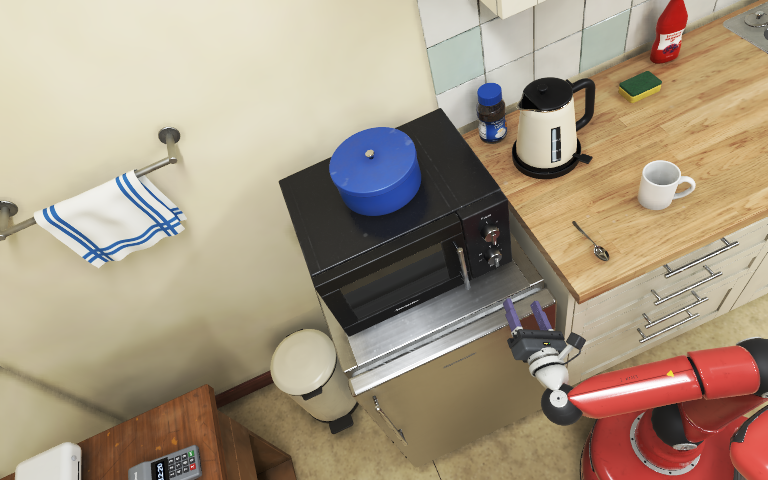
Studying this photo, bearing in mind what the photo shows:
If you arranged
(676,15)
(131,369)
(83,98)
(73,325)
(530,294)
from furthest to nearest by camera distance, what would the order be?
1. (131,369)
2. (73,325)
3. (676,15)
4. (530,294)
5. (83,98)

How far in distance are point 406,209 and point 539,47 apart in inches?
25.65

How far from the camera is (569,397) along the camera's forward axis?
0.951m

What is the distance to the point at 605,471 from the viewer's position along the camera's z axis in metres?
1.358

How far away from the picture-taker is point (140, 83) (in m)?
1.116

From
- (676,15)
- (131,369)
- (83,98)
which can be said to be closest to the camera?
(83,98)

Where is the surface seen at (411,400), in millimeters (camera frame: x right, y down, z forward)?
(73, 428, 1373)

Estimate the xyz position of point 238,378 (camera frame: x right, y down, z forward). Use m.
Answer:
(-0.604, 0.575, 2.139)

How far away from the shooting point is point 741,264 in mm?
1530

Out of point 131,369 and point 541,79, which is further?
point 131,369

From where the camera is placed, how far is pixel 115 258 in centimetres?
129.3

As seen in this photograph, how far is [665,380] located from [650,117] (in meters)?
0.814

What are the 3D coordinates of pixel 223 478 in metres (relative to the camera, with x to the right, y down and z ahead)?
(-0.394, 0.586, 1.267)

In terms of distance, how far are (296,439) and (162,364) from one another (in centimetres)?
60.5

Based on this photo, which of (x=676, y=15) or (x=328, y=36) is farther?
(x=676, y=15)

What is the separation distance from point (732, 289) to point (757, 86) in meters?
0.635

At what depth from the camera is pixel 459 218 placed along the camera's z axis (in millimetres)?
1126

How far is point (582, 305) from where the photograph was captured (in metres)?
1.313

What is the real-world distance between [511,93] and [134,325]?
4.556 feet

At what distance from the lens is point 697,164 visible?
1294 mm

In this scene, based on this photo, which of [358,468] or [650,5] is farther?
[358,468]

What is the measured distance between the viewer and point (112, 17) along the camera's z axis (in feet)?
3.296

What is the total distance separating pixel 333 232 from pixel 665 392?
0.721 m
